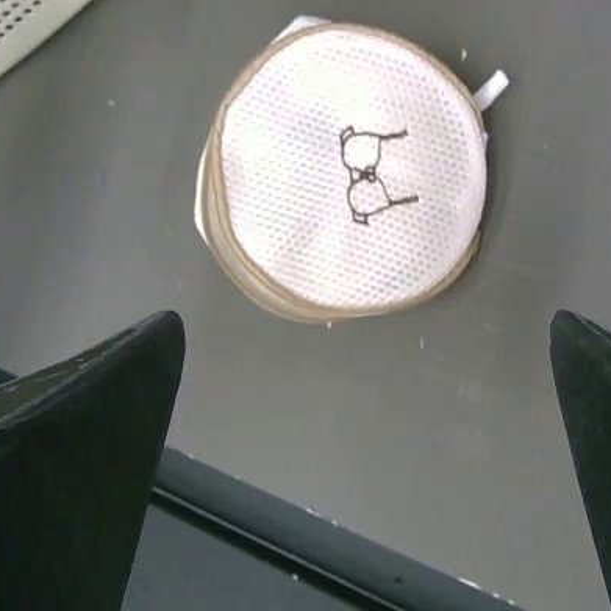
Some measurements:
> Camera view: the bag at (341, 177) left or right of the gripper? Answer in JSON.
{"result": "left"}
> The bag at (341, 177): how far in front of the fingers, along the direction the hand points (metres)? Answer in JSON.
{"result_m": 0.17}
